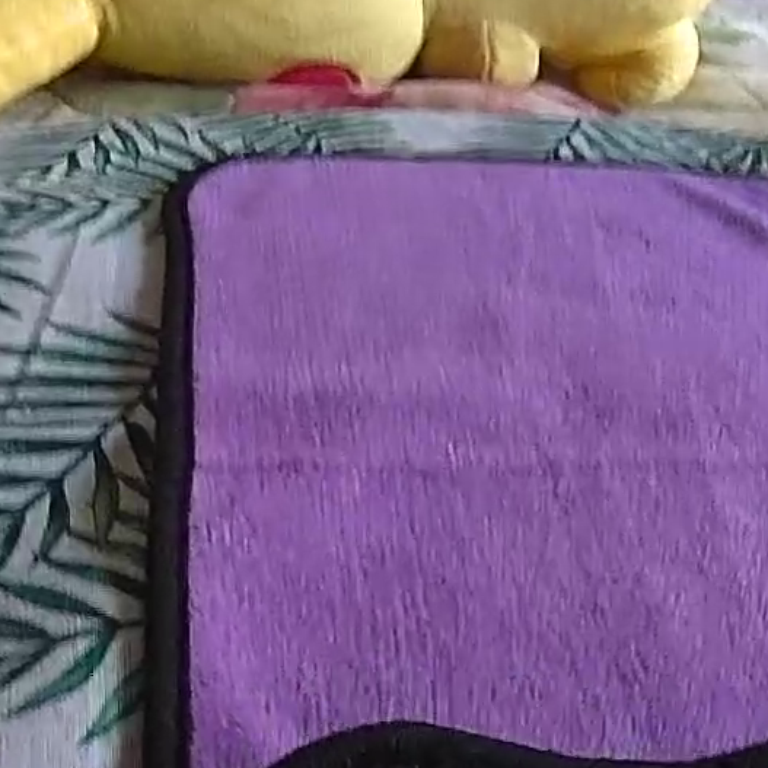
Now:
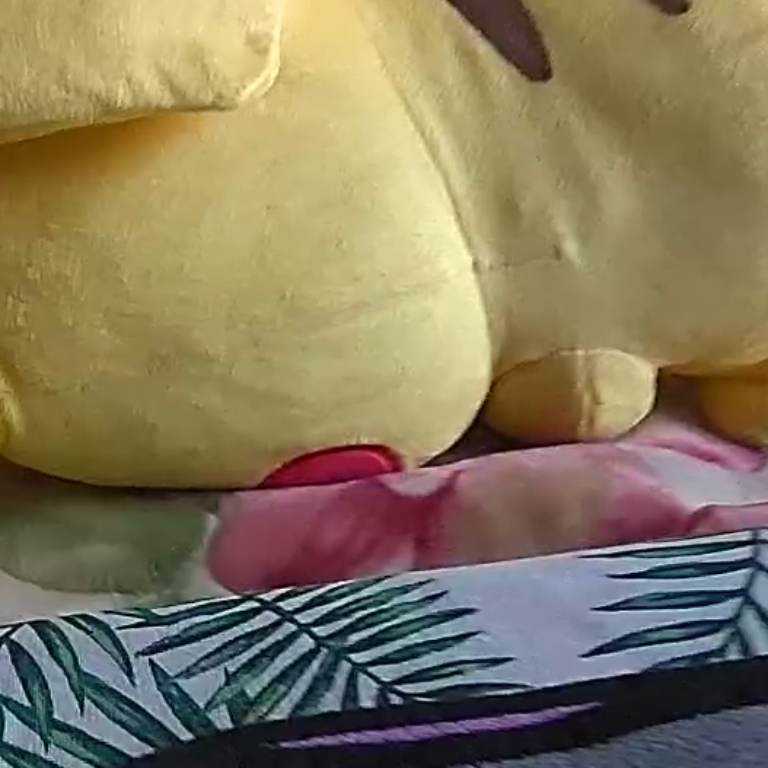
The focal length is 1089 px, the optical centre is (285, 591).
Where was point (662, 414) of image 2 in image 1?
[546, 80]
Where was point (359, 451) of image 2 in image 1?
[332, 68]
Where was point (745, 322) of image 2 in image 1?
[603, 20]
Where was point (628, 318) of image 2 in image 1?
[519, 5]
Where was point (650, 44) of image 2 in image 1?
out of view
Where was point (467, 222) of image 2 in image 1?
out of view
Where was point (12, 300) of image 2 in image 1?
out of view
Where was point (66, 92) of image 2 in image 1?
out of view
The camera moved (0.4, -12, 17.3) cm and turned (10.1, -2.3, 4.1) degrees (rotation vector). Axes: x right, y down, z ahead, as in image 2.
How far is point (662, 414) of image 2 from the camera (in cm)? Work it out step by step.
In image 1: (546, 80)
Lens distortion: too large to triangulate
Estimated depth ~ 39.0 cm
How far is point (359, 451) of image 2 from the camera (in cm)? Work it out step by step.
In image 1: (332, 68)
Lens distortion: too large to triangulate
Estimated depth ~ 33.8 cm
